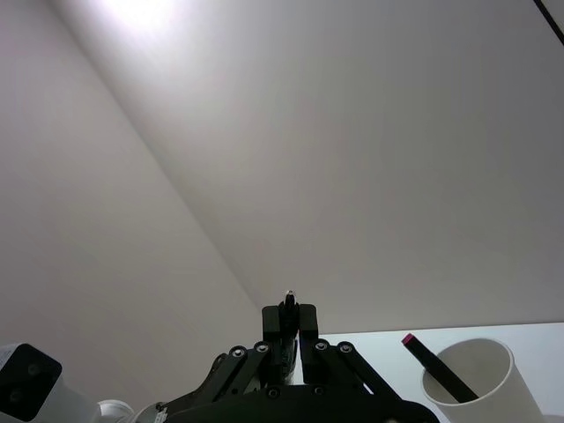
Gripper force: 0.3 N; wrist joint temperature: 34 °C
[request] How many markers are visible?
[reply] One
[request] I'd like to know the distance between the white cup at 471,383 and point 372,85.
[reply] 15.0 inches.
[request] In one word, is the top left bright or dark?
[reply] Bright
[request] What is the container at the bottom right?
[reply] A white cup
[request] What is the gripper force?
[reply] 0.3 N
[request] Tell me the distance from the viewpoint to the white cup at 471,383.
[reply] 14.2 inches.
